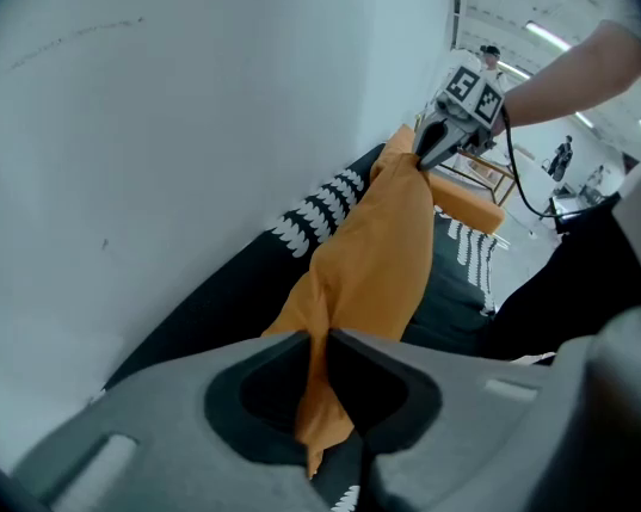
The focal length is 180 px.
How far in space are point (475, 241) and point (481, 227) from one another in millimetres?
122

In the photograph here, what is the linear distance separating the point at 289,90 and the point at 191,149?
177 mm

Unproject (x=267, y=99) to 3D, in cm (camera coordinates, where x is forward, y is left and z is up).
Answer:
(19.3, 7.1, 21.5)

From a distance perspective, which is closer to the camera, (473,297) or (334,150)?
(334,150)

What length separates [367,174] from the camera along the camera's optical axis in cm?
50.2

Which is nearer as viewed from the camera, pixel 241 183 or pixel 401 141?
pixel 241 183

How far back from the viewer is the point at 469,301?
53.8cm

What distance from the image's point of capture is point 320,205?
36.7 centimetres

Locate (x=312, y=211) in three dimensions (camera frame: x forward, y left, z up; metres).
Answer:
(0.352, 0.017, 0.088)

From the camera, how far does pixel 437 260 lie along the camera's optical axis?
2.060ft

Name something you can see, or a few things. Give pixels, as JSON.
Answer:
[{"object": "cushion", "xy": [378, 259]}]

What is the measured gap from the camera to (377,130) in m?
0.593

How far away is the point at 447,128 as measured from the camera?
236 millimetres

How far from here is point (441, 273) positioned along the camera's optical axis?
0.595 metres

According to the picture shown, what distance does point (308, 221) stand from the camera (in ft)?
1.117

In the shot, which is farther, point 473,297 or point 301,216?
point 473,297

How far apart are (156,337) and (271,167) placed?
0.960ft

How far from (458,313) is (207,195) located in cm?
72.9
